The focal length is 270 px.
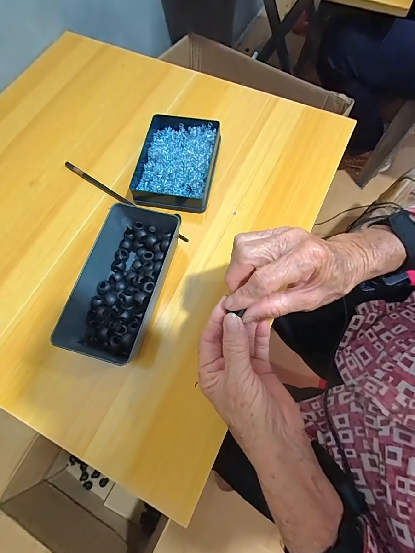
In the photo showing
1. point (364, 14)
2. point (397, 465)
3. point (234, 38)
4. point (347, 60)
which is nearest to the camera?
point (397, 465)

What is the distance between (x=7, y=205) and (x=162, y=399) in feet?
1.201

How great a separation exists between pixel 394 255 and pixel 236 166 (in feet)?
0.835

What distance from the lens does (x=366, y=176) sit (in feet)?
3.133

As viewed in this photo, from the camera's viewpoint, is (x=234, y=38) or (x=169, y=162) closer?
(x=169, y=162)

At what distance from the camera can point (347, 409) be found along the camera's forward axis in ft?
1.082

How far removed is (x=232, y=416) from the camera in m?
0.218

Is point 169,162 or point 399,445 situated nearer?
point 399,445

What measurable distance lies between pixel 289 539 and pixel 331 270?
211 millimetres

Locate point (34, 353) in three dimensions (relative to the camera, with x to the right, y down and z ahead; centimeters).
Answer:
(-20.4, 9.1, 31.9)

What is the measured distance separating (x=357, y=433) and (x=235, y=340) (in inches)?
8.27

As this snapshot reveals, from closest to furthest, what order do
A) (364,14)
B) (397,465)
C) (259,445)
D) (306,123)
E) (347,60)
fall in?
(259,445)
(397,465)
(306,123)
(364,14)
(347,60)

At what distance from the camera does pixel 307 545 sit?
0.203 metres

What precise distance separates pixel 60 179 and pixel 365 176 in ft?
3.189

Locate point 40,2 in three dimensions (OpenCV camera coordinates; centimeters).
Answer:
(-29.2, -47.9, 47.2)

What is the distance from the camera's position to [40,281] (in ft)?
1.180

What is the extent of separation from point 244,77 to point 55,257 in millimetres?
790

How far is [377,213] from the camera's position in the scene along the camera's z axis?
67.0 cm

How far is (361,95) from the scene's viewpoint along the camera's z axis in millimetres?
745

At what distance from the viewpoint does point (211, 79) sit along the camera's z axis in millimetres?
482

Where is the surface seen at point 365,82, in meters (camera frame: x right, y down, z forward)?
(0.412, -0.506, 0.705)

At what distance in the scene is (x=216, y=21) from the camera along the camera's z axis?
123.5 cm
